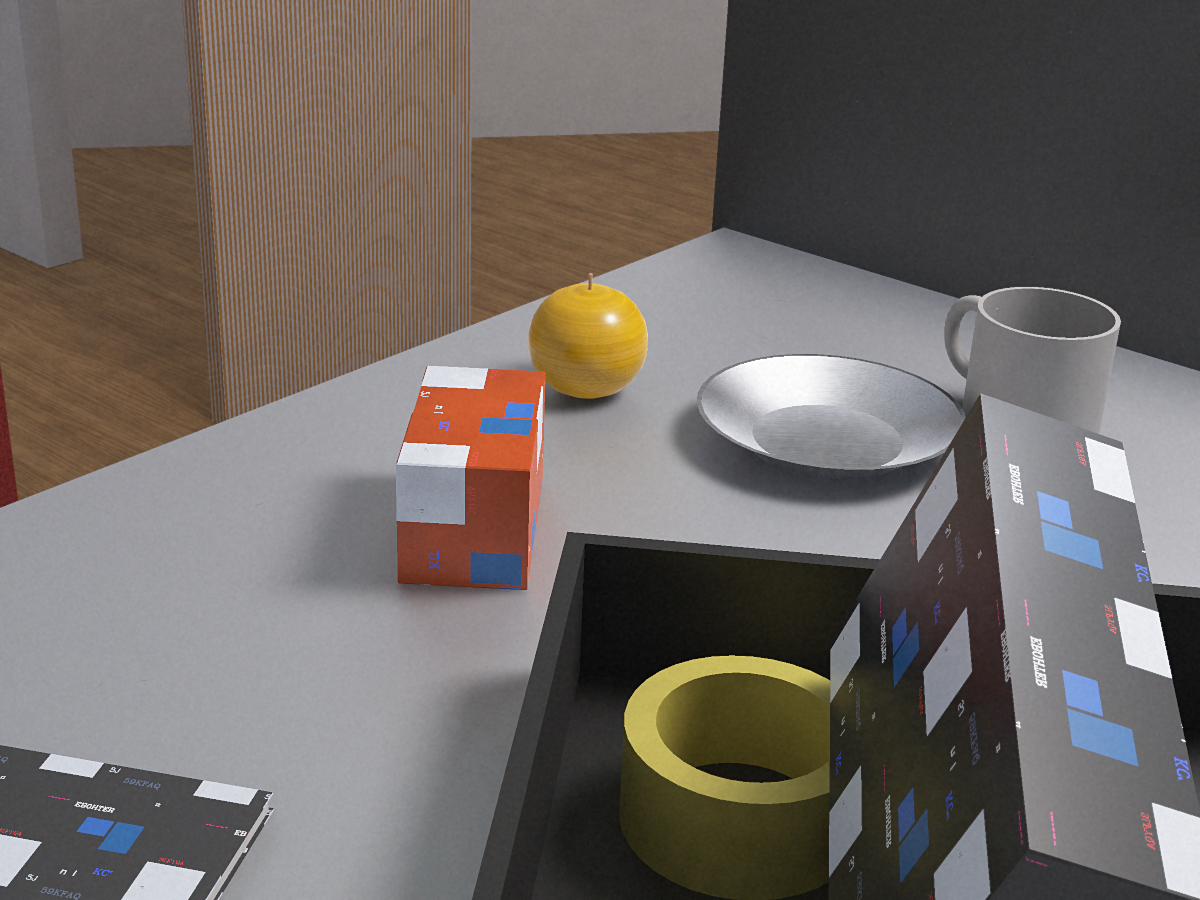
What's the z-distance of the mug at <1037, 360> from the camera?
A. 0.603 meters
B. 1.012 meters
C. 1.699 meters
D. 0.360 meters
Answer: B
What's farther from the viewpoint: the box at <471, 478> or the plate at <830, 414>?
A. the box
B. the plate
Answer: B
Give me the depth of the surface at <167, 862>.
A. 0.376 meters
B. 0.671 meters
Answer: B
